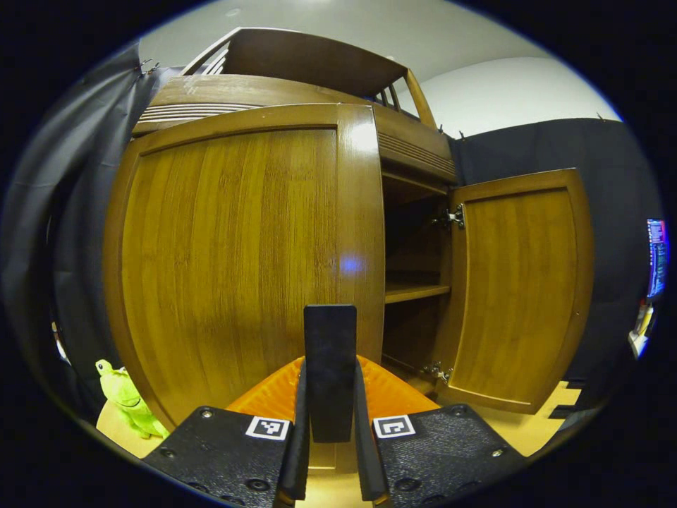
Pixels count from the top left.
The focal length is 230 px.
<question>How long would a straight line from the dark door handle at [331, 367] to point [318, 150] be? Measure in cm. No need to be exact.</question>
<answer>17 cm</answer>
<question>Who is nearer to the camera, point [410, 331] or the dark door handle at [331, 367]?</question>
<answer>the dark door handle at [331, 367]</answer>
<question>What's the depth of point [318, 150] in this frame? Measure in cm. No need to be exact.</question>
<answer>16 cm</answer>
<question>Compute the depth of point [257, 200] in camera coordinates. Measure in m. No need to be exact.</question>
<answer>0.15 m</answer>
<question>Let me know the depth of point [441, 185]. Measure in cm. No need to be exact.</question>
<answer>38 cm</answer>
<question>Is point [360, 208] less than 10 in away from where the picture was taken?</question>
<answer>yes</answer>
